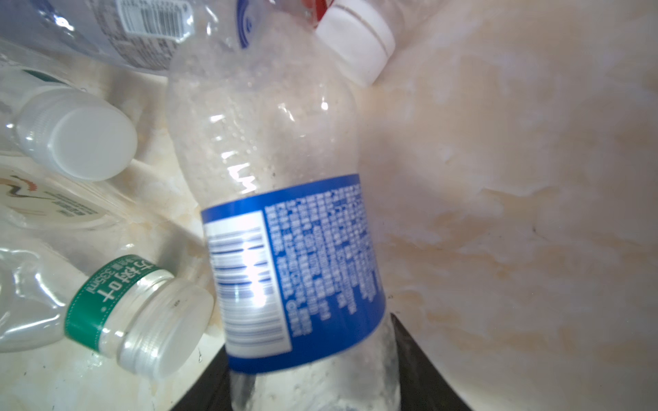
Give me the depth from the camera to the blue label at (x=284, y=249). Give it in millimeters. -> 57 millimeters
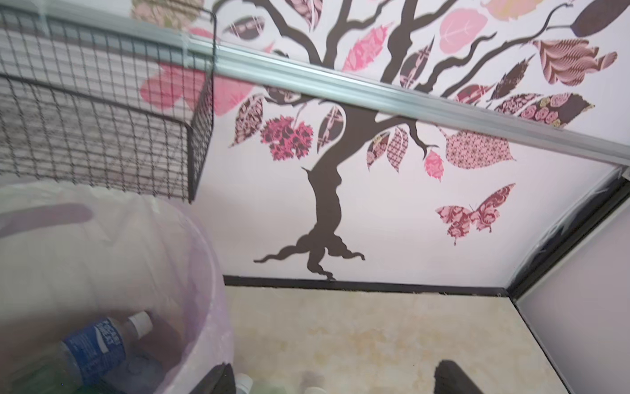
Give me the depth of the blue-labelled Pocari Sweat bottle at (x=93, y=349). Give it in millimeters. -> 375 millimeters
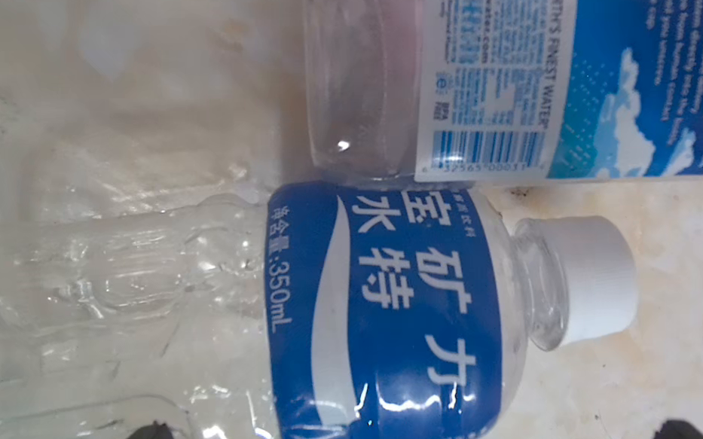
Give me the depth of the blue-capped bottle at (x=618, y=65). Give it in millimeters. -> 88 millimeters
